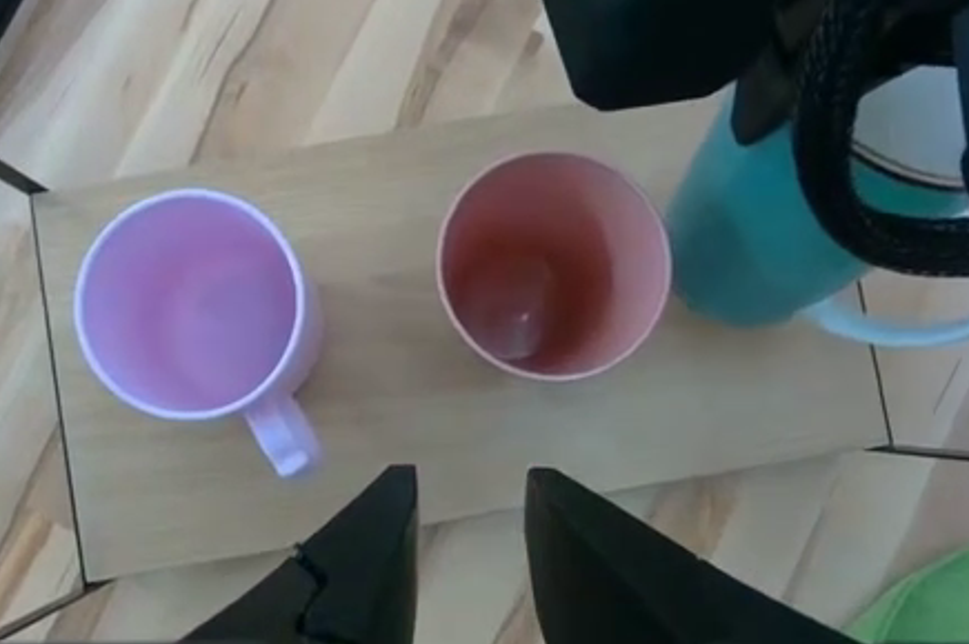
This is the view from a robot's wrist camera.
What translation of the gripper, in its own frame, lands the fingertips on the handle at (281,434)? 6.0 centimeters left, then 6.2 centimeters down, then 15.5 centimeters forward.
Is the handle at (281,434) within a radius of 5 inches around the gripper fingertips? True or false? False.
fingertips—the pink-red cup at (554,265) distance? 26.1 centimeters.
